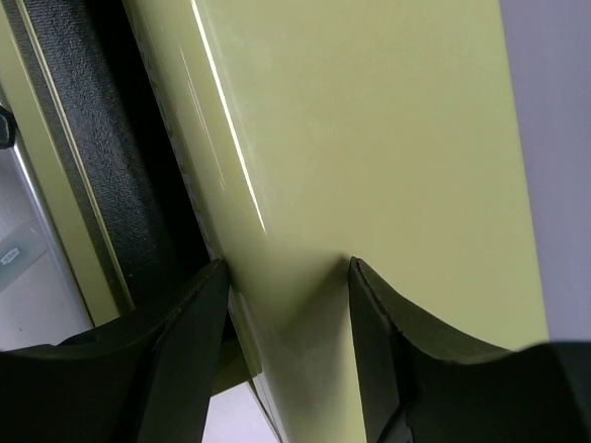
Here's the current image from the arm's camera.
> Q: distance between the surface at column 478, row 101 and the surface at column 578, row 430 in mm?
~157 mm.
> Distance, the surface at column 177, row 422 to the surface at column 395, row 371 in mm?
~51 mm.
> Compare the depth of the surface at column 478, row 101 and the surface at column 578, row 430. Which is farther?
The surface at column 478, row 101.
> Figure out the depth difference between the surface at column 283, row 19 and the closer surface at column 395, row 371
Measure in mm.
~58 mm.
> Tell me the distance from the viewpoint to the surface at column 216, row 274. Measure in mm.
~127 mm.
